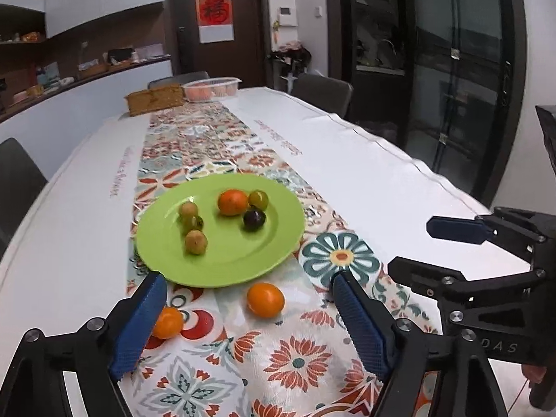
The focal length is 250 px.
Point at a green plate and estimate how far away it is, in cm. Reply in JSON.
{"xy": [238, 255], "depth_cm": 27.9}
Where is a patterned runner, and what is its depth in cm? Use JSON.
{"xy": [240, 384], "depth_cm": 16.6}
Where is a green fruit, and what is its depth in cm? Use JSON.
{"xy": [258, 199], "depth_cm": 33.1}
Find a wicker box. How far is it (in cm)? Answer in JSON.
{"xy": [148, 101], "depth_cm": 94.1}
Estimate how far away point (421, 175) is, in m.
0.42
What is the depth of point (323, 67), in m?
1.81
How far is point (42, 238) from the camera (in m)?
0.33
